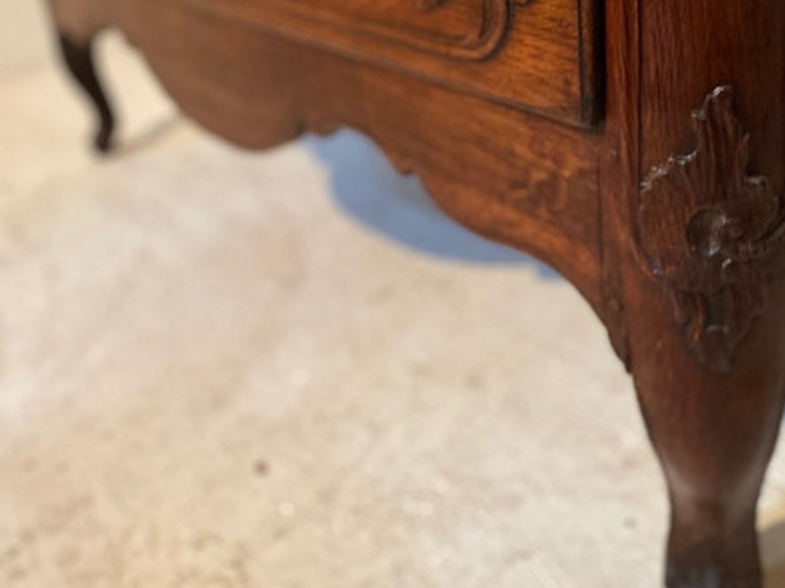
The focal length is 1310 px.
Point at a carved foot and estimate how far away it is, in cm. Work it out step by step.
Position in the image: (90, 86)
Edges: (70, 37), (110, 148)
Apparent size = √((110 − 70)² + (148 − 37)²) = 118 px
Real size ≈ 13.3 cm
Distance from the camera = focal length × real size / apparent size = 1310 × 13.3 / 118 = 147.7 cm
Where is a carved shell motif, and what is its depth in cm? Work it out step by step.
Position in the image: (713, 232)
Edges: (713, 93), (716, 370)
Apparent size = √((716 − 713)² + (370 − 93)²) = 277 px
Real size ≈ 13.4 cm
Distance from the camera = focal length × real size / apparent size = 1310 × 13.4 / 277 = 63.4 cm
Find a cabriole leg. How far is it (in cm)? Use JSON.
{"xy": [713, 448], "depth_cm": 68.3}
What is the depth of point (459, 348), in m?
1.047
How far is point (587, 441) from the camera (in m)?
0.916
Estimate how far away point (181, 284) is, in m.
1.200
